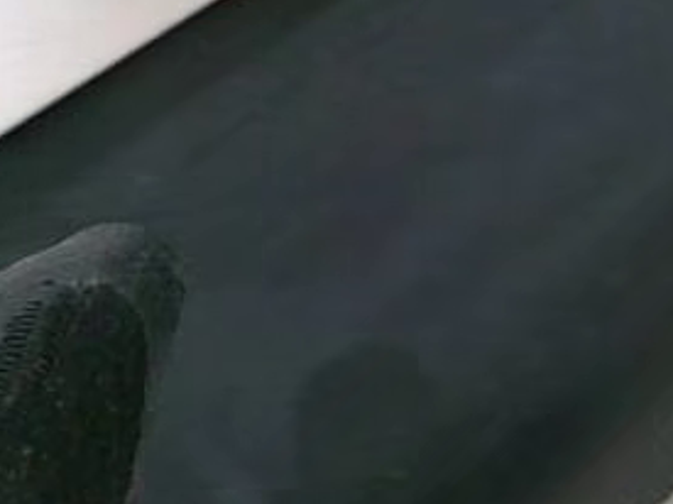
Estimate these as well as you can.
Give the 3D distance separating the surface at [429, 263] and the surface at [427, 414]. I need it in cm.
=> ~2.7 centimeters
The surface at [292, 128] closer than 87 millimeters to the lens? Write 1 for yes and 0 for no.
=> 0
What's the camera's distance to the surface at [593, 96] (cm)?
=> The surface at [593, 96] sits about 19.2 centimeters away.
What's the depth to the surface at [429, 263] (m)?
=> It's about 0.181 meters away.
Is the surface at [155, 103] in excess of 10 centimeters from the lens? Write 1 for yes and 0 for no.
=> 1
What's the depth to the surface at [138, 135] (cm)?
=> 19.6 centimeters or so.
